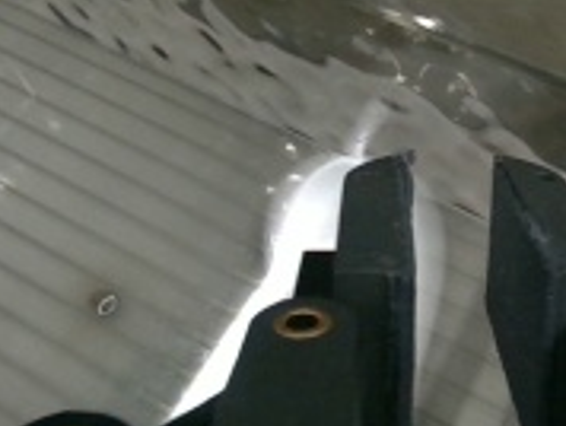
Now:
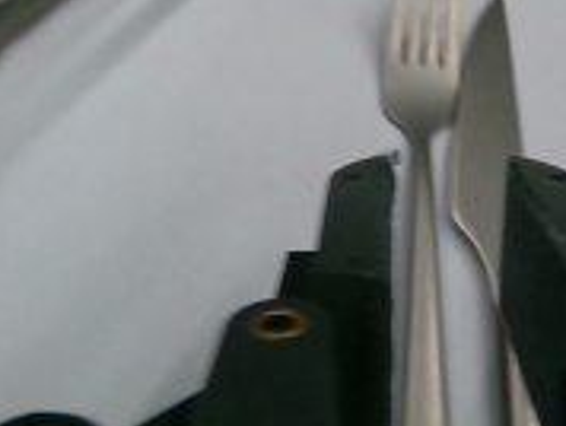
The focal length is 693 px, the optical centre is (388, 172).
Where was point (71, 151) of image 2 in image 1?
out of view
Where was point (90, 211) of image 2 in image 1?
out of view
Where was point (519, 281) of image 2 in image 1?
on the gripper
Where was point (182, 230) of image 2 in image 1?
out of view
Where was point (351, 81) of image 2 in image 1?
out of view
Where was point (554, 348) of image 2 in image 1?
on the gripper
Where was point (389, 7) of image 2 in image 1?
out of view
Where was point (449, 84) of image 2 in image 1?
out of view
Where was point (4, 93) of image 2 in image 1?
out of view
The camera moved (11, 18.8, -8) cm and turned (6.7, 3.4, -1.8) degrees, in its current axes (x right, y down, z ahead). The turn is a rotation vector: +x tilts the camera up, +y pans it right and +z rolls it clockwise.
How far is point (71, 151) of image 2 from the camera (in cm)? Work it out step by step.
In image 1: out of view, so can't triangulate
Estimated depth ≈ 19.0 cm
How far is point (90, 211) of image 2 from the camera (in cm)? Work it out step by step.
In image 1: out of view, so can't triangulate
Estimated depth ≈ 17.9 cm
